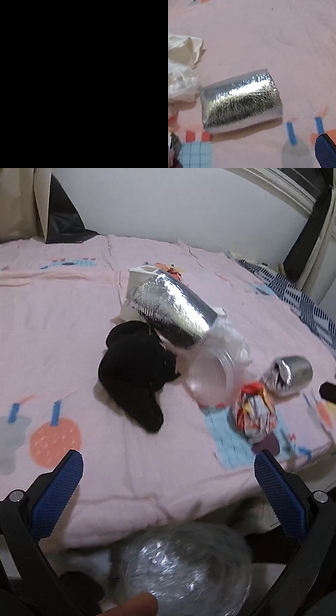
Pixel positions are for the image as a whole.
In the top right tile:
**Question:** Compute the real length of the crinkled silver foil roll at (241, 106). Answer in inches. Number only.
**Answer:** 3.0

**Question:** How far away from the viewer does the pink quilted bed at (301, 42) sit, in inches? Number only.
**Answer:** 10.9

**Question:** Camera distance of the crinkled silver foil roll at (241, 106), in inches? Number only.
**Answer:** 6.6

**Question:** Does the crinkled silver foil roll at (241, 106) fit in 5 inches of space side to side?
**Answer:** Yes

